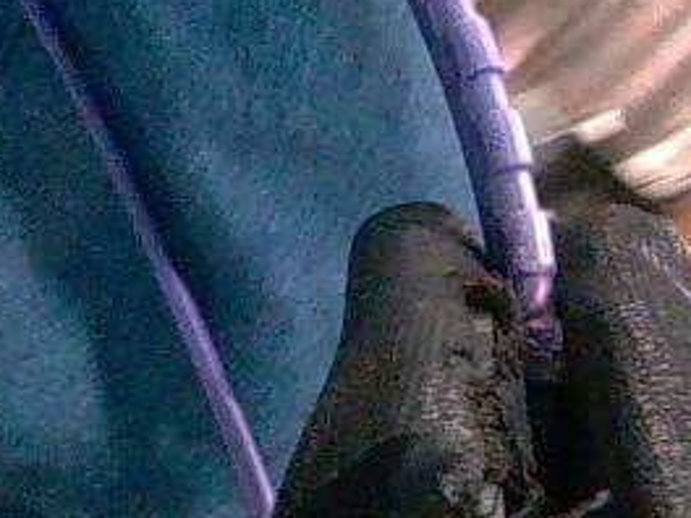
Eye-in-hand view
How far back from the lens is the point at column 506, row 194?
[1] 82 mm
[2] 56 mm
1
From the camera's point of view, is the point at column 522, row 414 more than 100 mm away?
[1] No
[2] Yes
1
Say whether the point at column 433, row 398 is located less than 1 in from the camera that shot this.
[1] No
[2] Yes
1
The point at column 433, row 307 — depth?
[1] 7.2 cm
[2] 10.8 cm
1
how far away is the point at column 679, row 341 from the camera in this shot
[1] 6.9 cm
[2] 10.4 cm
1
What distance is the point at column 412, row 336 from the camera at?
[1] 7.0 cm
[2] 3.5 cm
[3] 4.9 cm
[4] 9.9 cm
1
